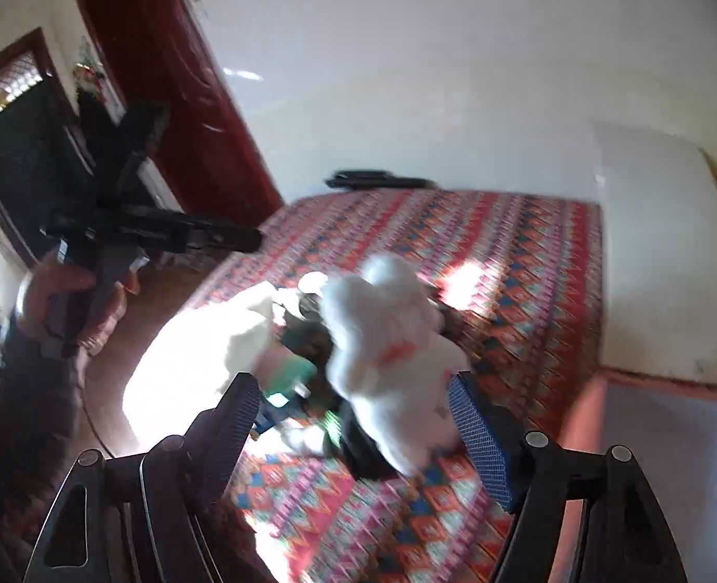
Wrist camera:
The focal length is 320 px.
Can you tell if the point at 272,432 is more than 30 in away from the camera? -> No
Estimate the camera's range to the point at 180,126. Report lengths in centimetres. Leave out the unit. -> 160.0
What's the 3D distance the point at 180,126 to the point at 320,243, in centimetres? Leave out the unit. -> 165.8
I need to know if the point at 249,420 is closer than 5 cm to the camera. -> No
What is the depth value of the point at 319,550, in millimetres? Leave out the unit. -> 267
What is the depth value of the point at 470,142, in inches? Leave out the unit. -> 27.2
